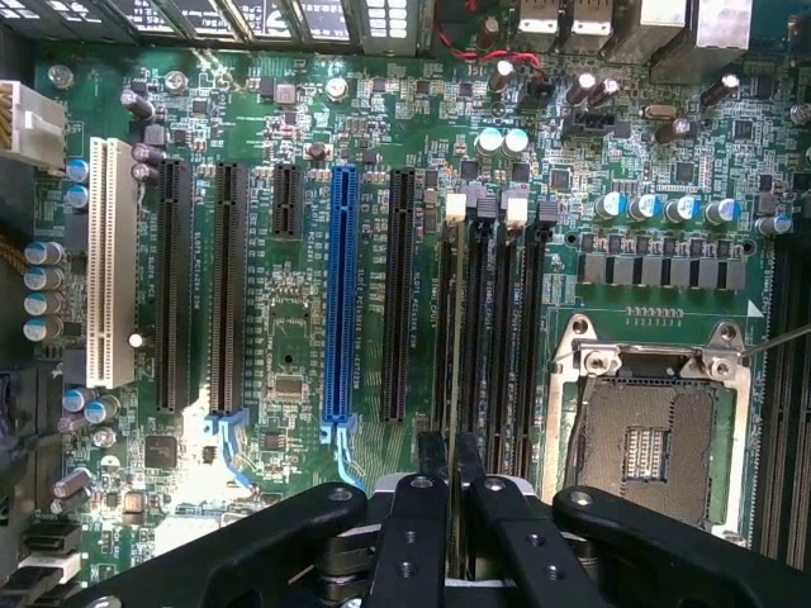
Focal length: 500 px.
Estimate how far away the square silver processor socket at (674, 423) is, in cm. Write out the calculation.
Physical span ≈ 7.7 cm
Edges: (546, 414), (746, 429)
Span in pixels = √((746 − 546)² + (429 − 414)²) = 201 px
Distance = focal length × physical span ÷ span in pixels = 500 × 7.7 ÷ 201 = 19.2 cm
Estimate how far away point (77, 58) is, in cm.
17.6
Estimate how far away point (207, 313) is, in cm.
18.2
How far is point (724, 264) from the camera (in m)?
0.177
